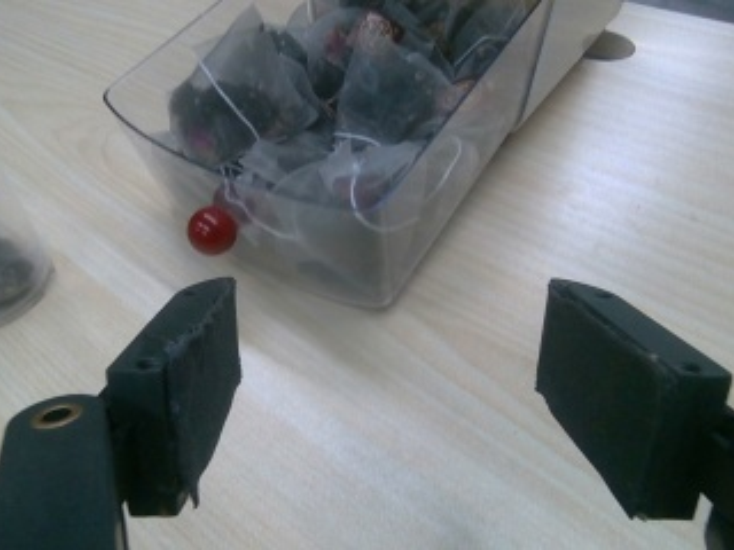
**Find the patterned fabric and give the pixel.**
I can't tell, because I don't see any patterned fabric.

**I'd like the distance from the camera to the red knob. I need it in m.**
0.169 metres

